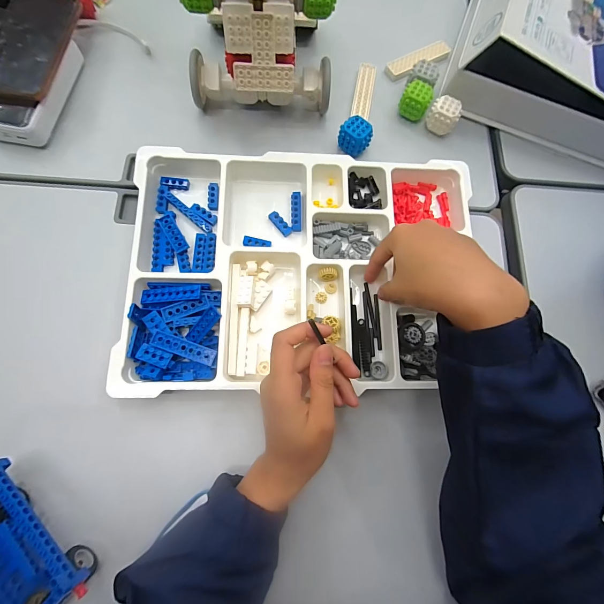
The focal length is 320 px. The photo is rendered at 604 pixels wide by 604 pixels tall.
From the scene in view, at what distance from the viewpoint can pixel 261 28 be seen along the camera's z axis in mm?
308

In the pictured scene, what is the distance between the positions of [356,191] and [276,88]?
0.464ft

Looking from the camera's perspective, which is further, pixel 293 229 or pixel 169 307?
pixel 293 229

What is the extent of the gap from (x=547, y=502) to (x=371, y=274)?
0.721 ft

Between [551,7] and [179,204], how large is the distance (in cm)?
49.1

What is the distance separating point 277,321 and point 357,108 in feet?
0.989

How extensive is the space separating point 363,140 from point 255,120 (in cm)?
14.6

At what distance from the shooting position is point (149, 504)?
1.000ft

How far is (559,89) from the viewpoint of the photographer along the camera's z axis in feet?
1.217

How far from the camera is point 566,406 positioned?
0.702ft

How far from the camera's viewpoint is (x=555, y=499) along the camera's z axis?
21.4cm

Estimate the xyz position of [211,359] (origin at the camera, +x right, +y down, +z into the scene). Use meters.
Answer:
(-0.092, 0.058, 0.319)

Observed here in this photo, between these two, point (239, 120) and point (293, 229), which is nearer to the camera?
point (293, 229)

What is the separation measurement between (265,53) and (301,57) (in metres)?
0.161

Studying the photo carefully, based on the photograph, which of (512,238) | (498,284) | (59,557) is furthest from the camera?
(512,238)

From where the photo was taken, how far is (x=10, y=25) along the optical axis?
365 millimetres

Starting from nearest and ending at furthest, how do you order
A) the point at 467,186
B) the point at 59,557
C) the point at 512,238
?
the point at 59,557 → the point at 467,186 → the point at 512,238

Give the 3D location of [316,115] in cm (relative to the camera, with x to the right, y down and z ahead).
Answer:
(1.9, -24.8, 42.1)

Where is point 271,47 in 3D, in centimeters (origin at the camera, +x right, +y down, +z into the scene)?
(-3.1, -25.8, 32.0)

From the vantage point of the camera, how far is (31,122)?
1.145 feet

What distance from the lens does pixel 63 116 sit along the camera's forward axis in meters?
0.382

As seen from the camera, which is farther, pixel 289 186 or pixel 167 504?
pixel 289 186

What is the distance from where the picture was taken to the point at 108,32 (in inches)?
16.95
